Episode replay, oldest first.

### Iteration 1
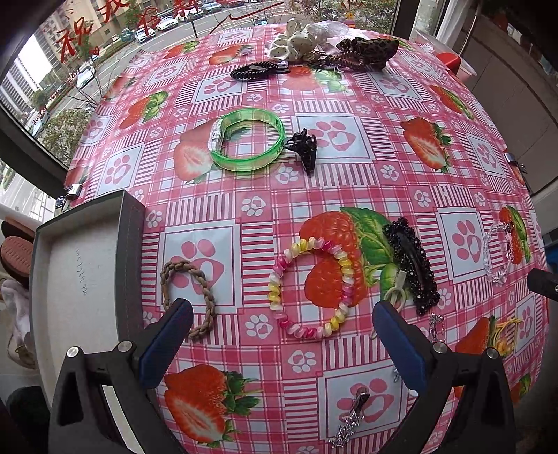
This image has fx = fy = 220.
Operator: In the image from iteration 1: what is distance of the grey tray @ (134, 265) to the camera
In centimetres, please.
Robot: approx. 15.3 cm
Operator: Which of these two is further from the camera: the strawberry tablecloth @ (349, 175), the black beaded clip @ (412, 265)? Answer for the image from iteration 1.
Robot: the strawberry tablecloth

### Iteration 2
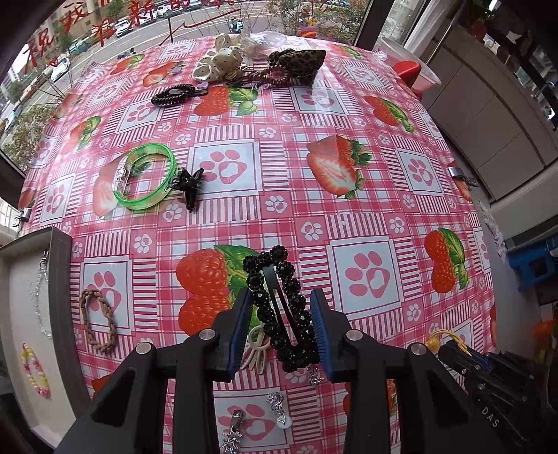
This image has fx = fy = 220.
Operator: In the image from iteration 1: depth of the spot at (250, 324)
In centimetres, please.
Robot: approx. 14.9 cm
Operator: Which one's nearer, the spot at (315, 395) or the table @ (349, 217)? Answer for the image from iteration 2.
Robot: the spot at (315, 395)

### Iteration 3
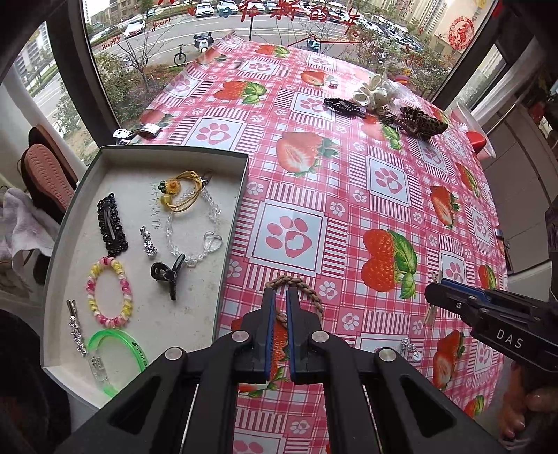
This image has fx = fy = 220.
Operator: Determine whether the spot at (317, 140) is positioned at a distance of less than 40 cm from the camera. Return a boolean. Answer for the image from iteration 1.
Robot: true
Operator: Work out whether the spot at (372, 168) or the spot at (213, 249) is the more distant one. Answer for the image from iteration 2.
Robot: the spot at (372, 168)
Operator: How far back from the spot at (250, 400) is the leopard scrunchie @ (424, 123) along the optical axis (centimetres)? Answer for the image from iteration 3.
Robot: approx. 14.6 cm
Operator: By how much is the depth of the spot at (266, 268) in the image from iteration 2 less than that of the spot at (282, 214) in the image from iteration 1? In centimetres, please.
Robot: 4.7 cm
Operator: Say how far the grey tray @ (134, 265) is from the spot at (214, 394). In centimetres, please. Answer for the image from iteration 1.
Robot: approx. 12.5 cm
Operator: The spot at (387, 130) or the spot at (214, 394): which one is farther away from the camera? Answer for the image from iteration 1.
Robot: the spot at (387, 130)
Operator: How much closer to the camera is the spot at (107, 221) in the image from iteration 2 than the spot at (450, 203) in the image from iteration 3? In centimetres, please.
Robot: 12.1 cm
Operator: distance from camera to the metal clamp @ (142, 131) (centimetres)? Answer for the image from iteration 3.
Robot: approx. 24.7 cm
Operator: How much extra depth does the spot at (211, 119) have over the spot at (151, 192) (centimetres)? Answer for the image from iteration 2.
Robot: approx. 3.7 cm
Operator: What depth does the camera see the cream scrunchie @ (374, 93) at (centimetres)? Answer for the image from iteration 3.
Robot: approx. 31.6 cm
